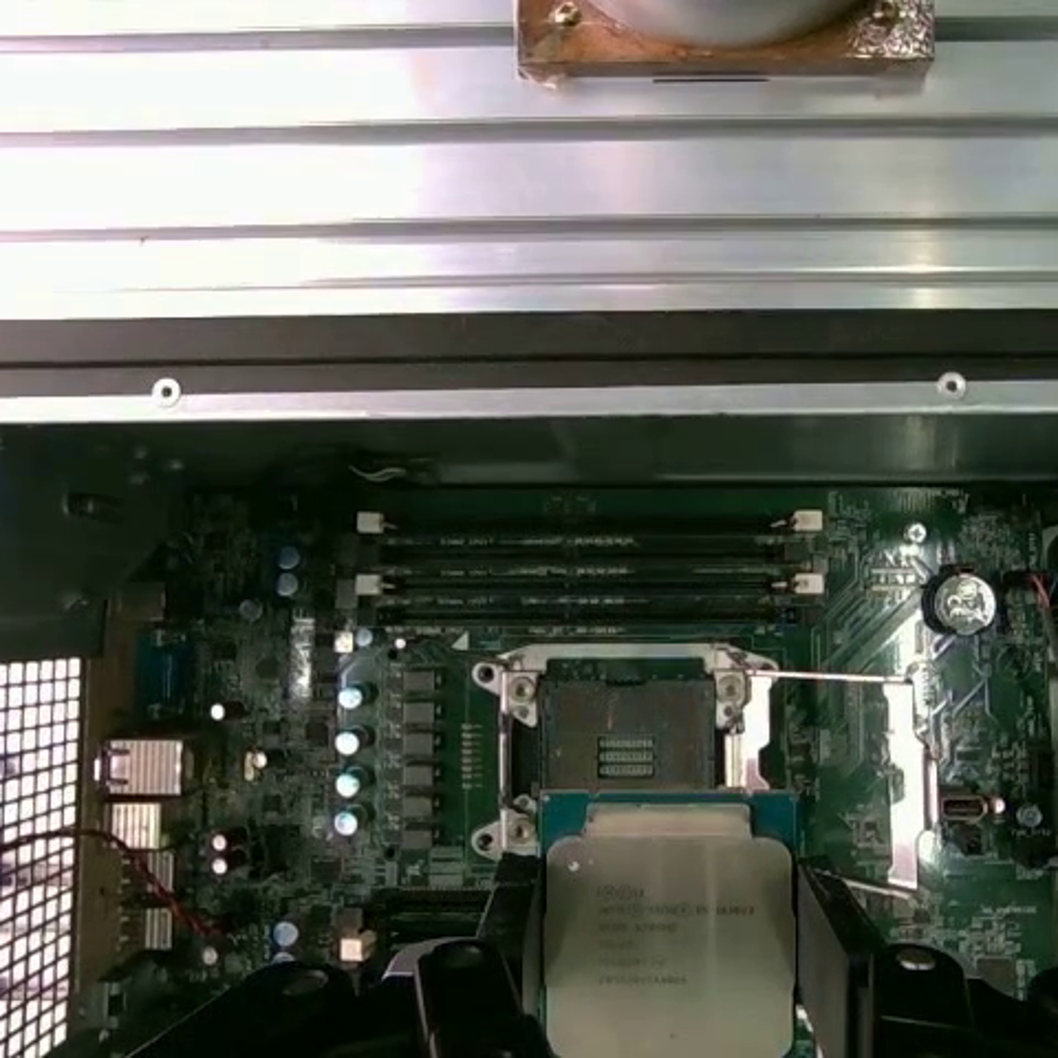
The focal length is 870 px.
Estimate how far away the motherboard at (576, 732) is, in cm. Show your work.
True size ≈ 30.3 cm
Edge pixels: (122, 730), (1048, 735)
Apparent size = √((1048 - 122)² + (735 - 730)²) = 926 px
Distance = focal length × true size / apparent size = 870 × 30.3 / 926 = 28.5 cm
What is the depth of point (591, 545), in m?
0.30
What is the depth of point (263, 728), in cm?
29.4
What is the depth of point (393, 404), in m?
0.15
